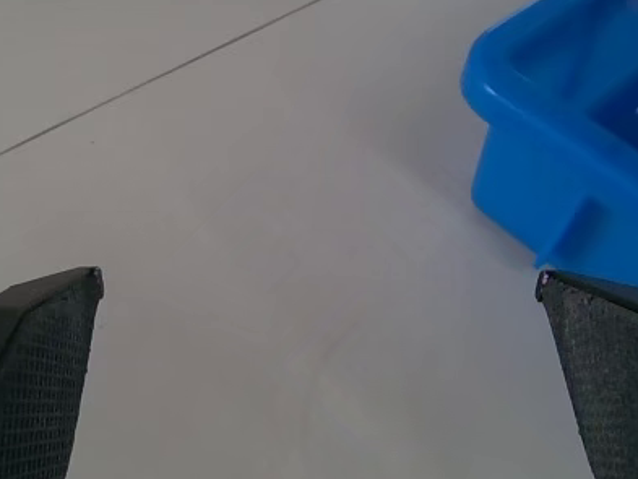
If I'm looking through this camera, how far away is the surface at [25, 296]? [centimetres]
about 7.9 cm
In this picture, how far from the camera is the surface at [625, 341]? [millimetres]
about 82 mm
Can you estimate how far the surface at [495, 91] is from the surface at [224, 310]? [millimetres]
about 94 mm
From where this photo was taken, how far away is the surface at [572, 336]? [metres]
about 0.094 m
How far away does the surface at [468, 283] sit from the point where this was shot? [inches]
about 7.9 in
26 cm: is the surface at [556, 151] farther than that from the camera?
no
